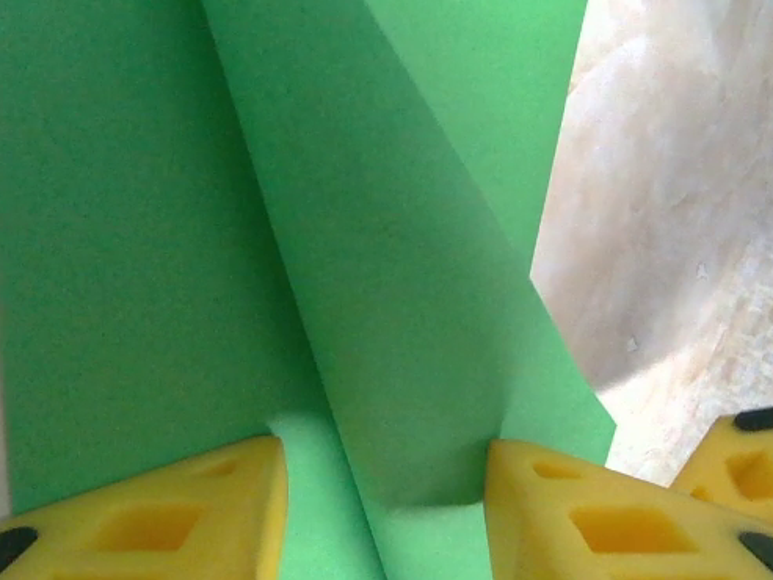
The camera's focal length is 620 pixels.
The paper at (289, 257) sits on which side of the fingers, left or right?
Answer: For the paper at (289, 257), it's left.
